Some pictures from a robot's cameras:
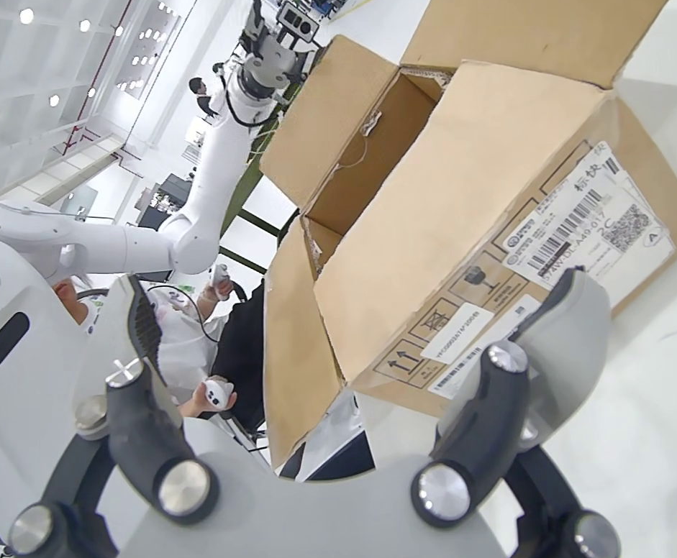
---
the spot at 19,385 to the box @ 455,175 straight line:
44 cm
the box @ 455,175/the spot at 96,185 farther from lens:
The spot at 96,185
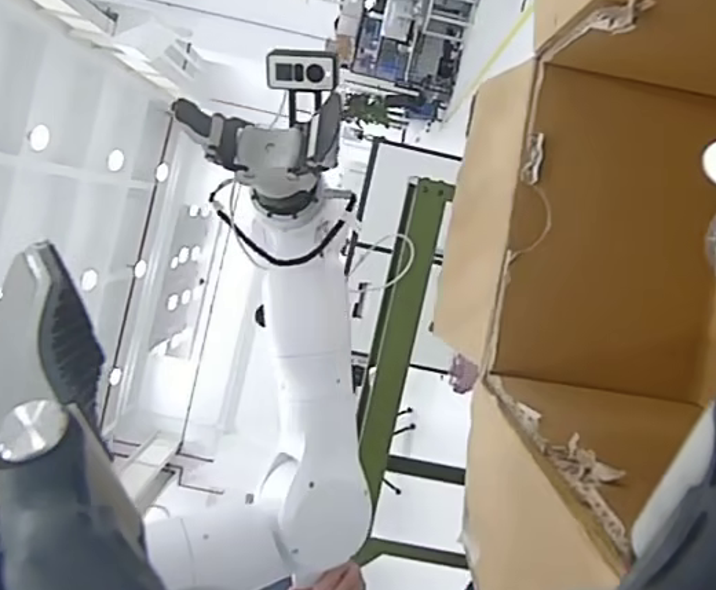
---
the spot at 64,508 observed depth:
8 cm
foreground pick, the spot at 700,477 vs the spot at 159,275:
The spot at 700,477
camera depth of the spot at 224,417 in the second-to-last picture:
91 cm
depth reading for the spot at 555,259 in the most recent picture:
46 cm
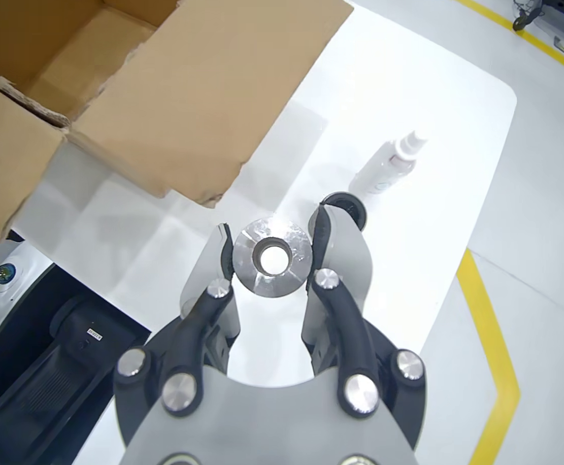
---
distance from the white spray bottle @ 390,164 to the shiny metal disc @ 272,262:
18 cm
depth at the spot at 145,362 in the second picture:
750 cm
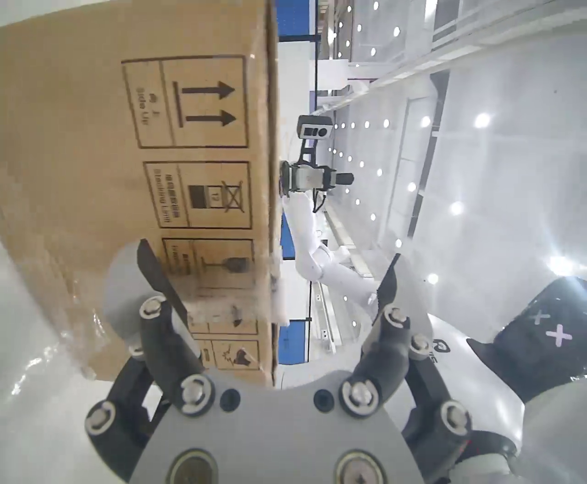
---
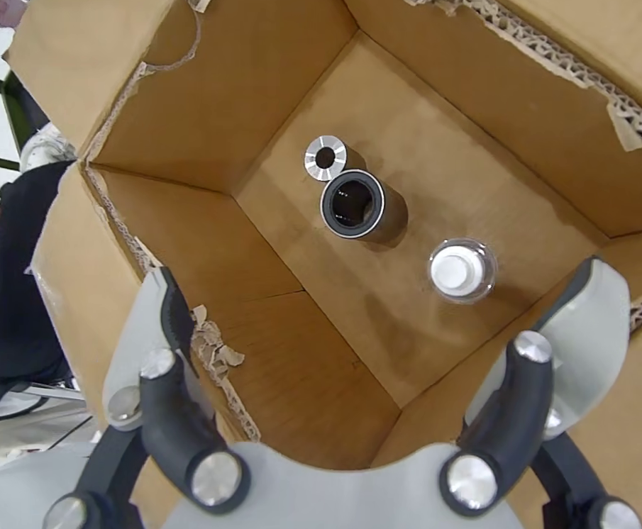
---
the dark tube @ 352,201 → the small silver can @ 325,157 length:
5 cm
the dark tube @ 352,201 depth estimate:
26 cm
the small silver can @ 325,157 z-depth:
28 cm
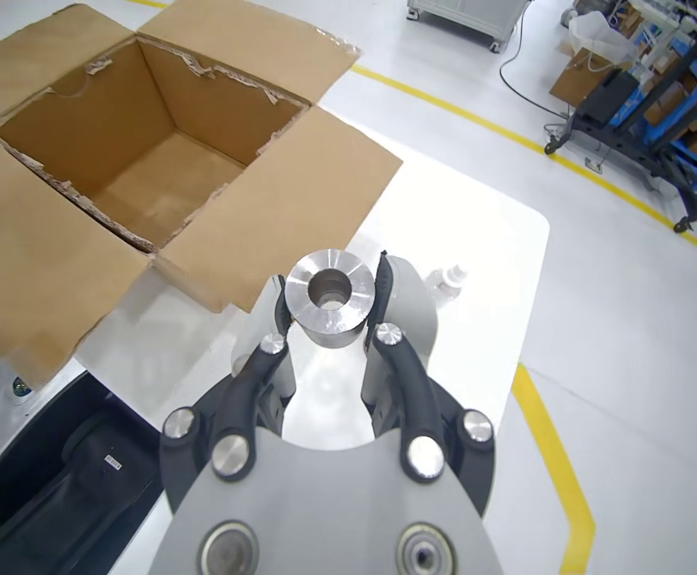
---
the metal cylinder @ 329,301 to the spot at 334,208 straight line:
14 cm
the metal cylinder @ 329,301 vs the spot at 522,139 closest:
The metal cylinder @ 329,301
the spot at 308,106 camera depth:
29 cm
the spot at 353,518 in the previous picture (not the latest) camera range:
6 cm
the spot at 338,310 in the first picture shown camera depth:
29 cm
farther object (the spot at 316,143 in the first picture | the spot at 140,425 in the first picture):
The spot at 316,143 in the first picture
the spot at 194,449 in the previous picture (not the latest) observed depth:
7 cm
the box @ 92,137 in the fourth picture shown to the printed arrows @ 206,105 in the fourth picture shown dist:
5 cm
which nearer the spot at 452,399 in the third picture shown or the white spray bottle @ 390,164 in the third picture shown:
The white spray bottle @ 390,164 in the third picture shown
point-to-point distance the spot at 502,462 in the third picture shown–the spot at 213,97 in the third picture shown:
144 cm
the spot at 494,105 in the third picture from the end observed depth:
321 cm
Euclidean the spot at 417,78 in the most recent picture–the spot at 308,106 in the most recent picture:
203 cm
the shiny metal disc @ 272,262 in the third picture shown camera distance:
11 cm
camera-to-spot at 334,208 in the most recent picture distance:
24 cm
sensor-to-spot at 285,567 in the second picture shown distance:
71 cm
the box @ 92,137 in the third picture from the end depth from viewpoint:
9 cm
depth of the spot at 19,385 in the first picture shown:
32 cm
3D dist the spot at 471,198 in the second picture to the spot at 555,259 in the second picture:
13 cm
